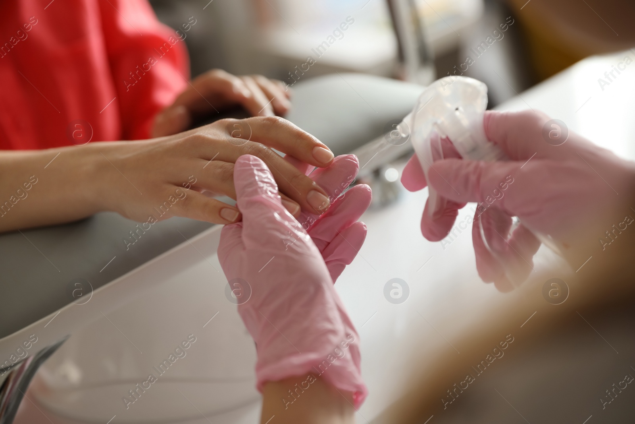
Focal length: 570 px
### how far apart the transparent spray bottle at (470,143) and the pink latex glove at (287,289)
They're about 18.8 centimeters apart.

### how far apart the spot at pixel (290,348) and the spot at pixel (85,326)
They're about 17.0 centimeters apart.

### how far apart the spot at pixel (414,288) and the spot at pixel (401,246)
They're about 4.2 centimeters apart.

